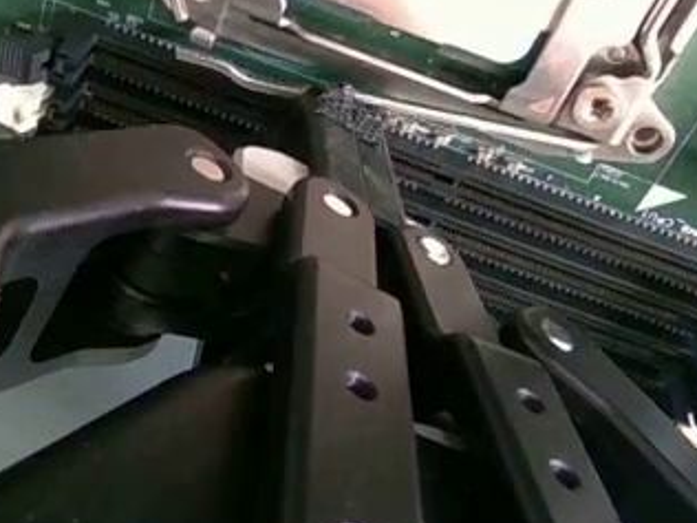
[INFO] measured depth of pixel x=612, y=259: 7 inches
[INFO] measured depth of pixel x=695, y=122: 6 inches
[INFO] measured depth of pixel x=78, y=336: 4 inches
